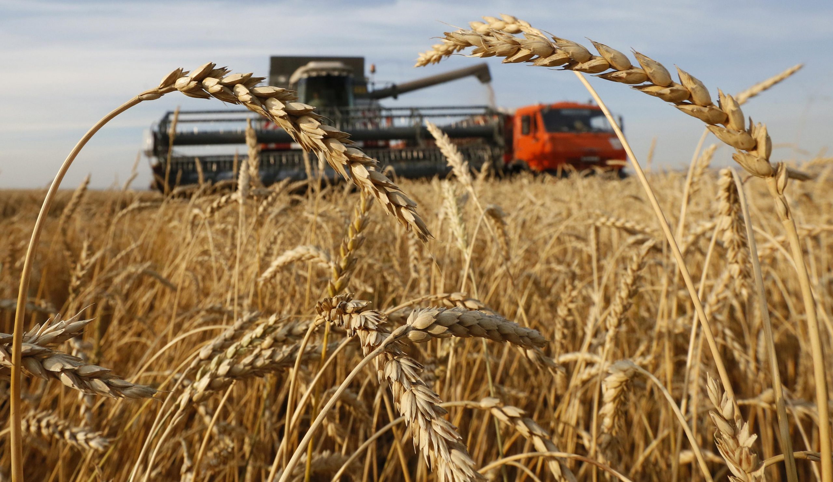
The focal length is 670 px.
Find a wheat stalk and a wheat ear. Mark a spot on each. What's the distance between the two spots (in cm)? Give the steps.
Wheat stalk: at (734, 232), depth ≈ 43.1 cm
Wheat ear: at (64, 432), depth ≈ 47.9 cm
Difference in the image plane ≈ 48.0 cm
Depth difference = 47.9 - 43.1 = 4.8 cm
Total distance = √(difference in the image plane² + depth difference²) = √(48.0² + 4.8²) = 48.2 cm
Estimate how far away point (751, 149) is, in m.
0.29
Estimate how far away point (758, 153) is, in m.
0.29
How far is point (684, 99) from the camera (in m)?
0.29
